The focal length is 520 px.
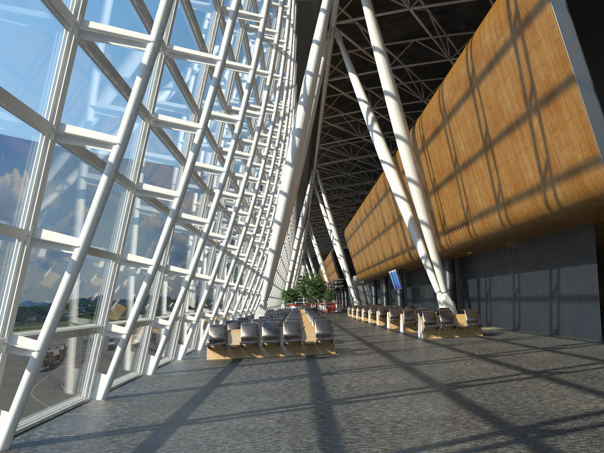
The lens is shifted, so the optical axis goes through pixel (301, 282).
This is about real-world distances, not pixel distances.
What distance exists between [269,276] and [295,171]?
4.21m

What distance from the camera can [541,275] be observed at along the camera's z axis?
16309mm

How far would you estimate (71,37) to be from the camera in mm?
5425

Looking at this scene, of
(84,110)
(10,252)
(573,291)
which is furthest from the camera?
(573,291)

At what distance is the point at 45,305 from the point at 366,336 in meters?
13.6

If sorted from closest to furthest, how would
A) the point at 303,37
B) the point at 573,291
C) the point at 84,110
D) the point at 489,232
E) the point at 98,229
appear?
the point at 84,110 → the point at 98,229 → the point at 573,291 → the point at 489,232 → the point at 303,37

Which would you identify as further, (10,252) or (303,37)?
(303,37)

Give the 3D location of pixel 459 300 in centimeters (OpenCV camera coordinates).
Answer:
(747, 83, 2471)

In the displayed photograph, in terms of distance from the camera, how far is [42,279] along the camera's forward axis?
5933mm

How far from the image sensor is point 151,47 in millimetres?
5375

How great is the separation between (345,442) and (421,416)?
4.35 ft

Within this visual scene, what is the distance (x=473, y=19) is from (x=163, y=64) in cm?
2906

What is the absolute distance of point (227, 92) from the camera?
13.5 m

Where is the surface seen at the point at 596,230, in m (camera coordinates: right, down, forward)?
(8.58, -1.53, 15.14)

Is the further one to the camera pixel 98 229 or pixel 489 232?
pixel 489 232

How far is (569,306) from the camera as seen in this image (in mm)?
14688

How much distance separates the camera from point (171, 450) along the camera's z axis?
4.93 meters

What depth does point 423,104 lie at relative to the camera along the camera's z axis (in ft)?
147

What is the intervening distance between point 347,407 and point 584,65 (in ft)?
26.4

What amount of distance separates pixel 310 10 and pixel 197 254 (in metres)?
16.7

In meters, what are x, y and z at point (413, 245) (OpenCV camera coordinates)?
(5.41, -1.80, 25.16)

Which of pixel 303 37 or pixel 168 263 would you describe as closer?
pixel 168 263

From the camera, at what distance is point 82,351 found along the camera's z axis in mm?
7509
